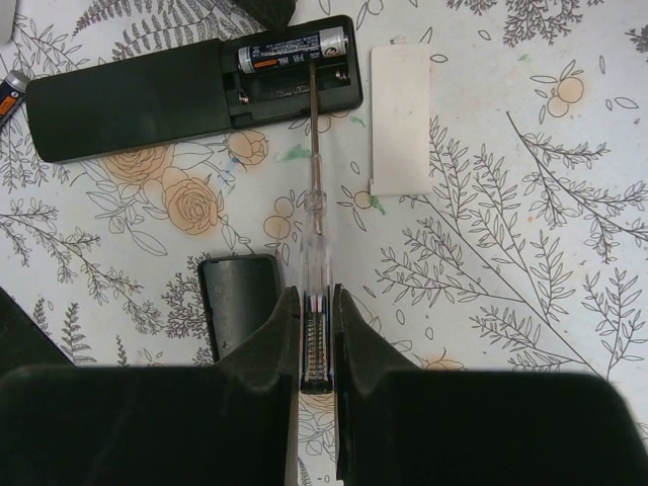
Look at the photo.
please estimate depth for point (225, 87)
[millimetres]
approx. 165 mm

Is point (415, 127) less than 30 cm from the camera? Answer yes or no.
yes

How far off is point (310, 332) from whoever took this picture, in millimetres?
approx. 126 mm

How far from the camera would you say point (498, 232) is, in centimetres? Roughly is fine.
approx. 17 cm

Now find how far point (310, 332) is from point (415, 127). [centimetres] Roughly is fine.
approx. 10 cm

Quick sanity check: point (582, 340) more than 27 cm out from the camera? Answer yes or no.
no

